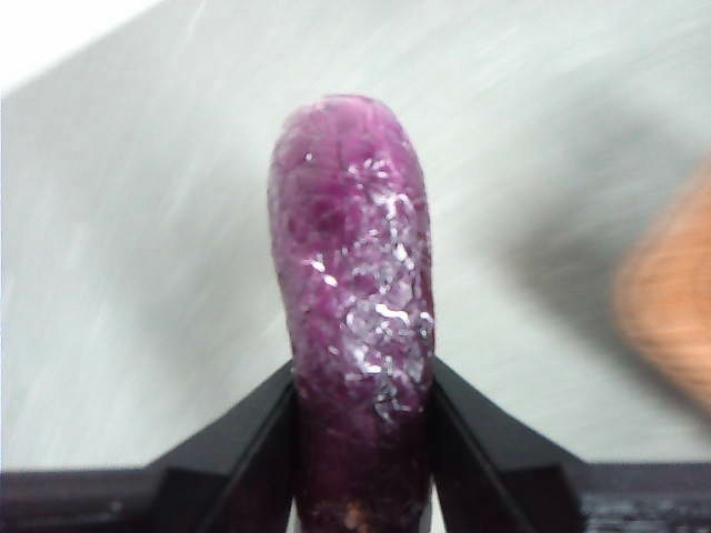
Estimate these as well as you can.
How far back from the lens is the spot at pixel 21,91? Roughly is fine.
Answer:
The depth is 50 cm.
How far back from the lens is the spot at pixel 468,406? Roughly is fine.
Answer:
The depth is 10 cm.
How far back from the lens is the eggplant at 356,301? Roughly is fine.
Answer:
The depth is 9 cm.
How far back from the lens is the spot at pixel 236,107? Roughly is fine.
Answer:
The depth is 49 cm.
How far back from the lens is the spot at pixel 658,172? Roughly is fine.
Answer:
The depth is 43 cm.
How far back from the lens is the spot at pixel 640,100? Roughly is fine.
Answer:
The depth is 47 cm.
